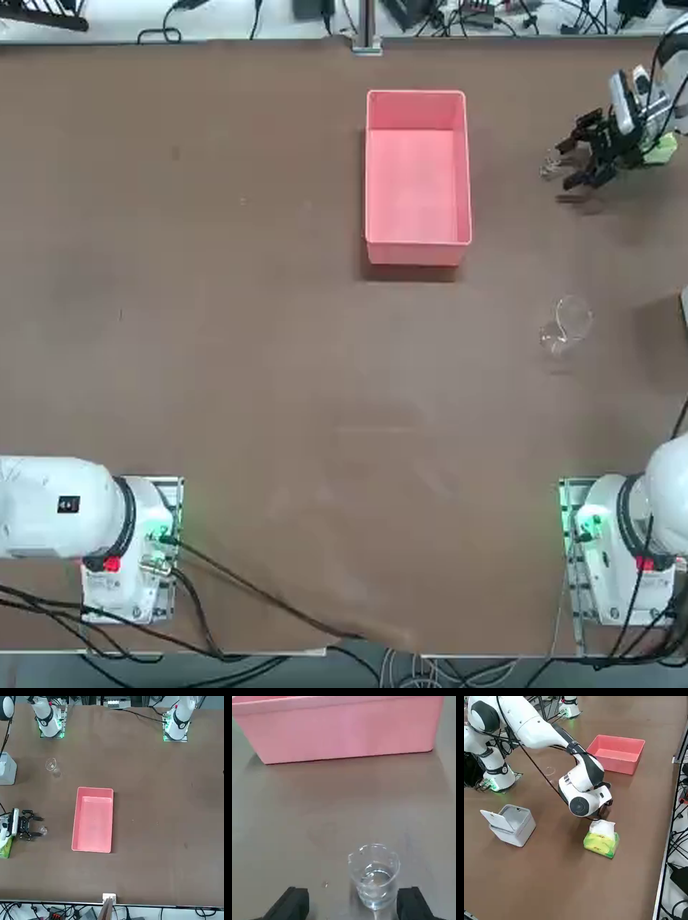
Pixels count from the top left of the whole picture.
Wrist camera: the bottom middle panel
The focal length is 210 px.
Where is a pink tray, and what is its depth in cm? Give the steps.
Position in the image: (333, 722)
Edge pixels: (242, 729), (436, 729)
Apparent size = 436 - 242 = 194 px
Actual size ≈ 29.8 cm
Depth = focal length * actual size / apparent size = 210 * 29.8 / 194 = 32.3 cm
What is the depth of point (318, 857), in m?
0.224
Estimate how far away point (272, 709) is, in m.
0.294
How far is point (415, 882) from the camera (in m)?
0.193
